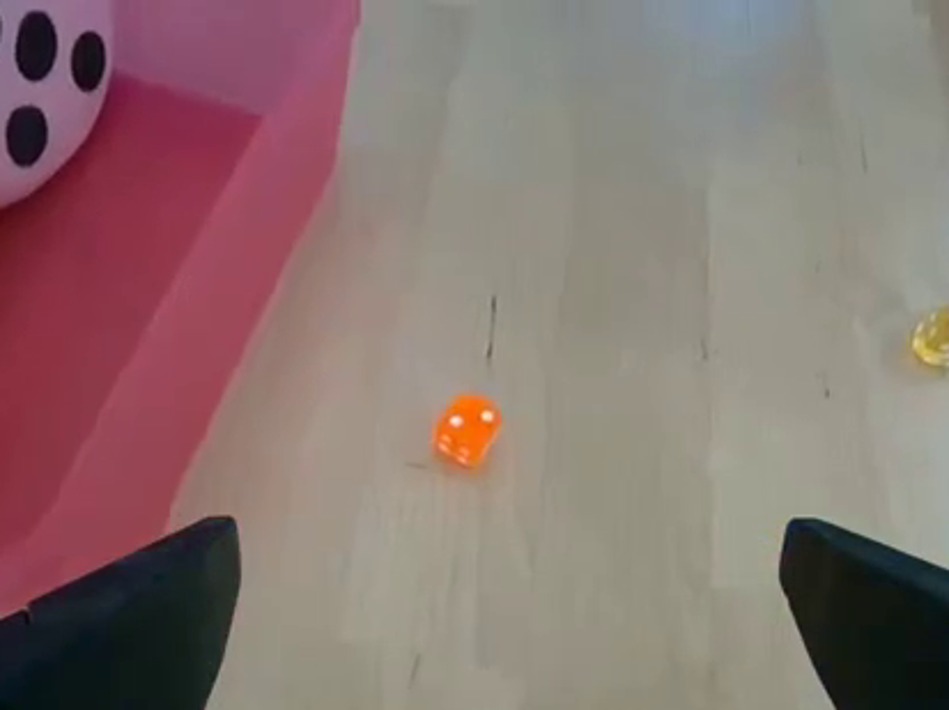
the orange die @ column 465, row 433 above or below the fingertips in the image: Above.
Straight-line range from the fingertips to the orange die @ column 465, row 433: 3.8 in.
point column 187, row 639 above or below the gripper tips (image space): Below.
